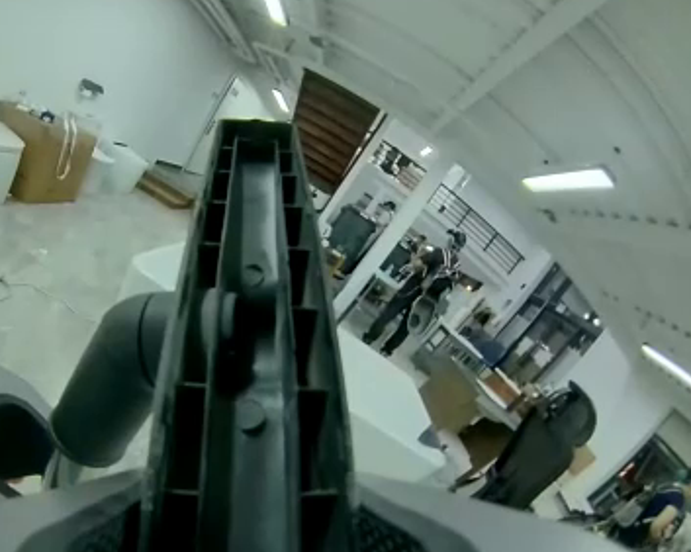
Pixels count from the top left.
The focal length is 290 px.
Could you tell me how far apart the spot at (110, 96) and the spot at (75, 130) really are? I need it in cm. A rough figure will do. 129
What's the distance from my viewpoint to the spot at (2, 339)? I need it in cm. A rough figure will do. 64
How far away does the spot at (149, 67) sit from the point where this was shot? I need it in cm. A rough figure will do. 269
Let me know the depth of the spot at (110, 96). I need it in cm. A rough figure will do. 238
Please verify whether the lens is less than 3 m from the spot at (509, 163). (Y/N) N
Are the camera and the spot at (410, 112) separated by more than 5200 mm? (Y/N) N
